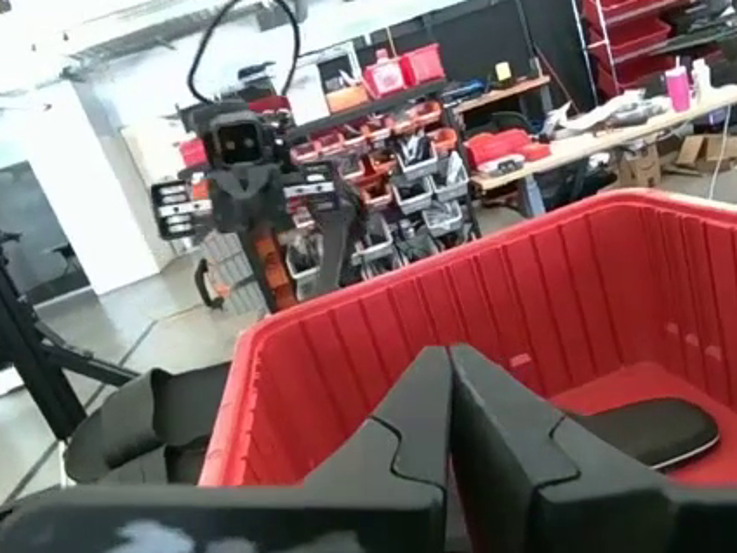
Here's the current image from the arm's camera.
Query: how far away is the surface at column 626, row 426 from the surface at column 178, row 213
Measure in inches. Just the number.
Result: 18.7
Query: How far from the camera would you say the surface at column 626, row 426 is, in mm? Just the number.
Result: 518
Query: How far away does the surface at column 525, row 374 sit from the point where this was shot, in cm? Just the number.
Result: 62.0
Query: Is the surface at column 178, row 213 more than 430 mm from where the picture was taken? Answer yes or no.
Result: Yes.
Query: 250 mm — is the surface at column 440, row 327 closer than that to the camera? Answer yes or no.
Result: No.
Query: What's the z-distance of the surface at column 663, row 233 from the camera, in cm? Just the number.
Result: 52.9
